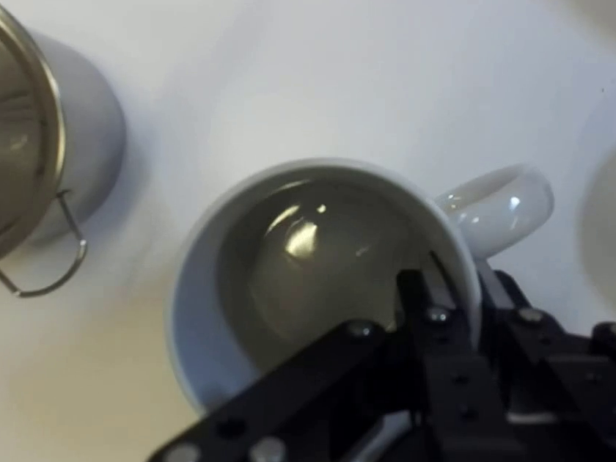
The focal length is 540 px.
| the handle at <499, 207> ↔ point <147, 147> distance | 161 mm. |
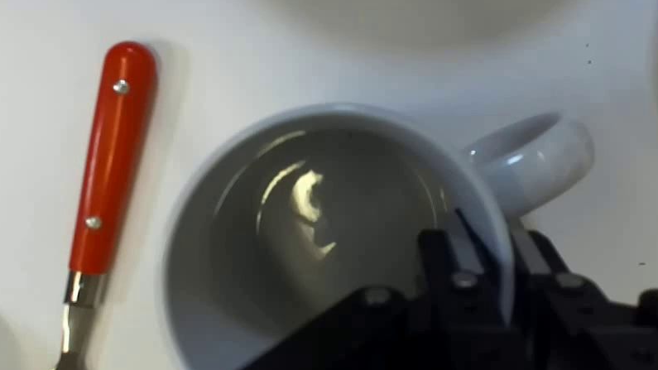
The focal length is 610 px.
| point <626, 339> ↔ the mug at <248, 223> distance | 128 mm. |
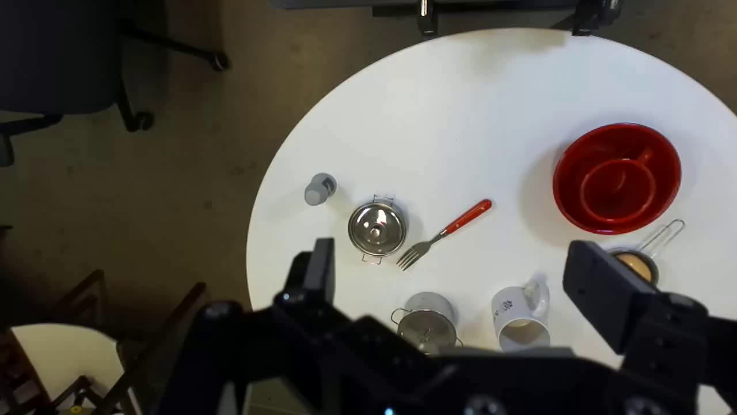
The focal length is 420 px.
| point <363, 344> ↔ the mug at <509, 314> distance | 658 mm. |
